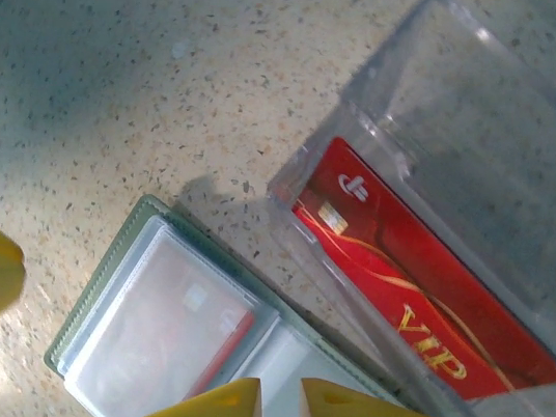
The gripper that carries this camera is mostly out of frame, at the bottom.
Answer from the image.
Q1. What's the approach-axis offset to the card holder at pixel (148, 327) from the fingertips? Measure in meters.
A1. approximately 0.076m

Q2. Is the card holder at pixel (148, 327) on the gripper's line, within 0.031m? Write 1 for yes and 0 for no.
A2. 0

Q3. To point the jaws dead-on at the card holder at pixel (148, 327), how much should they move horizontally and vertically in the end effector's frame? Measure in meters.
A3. left by 0.057m and down by 0.038m

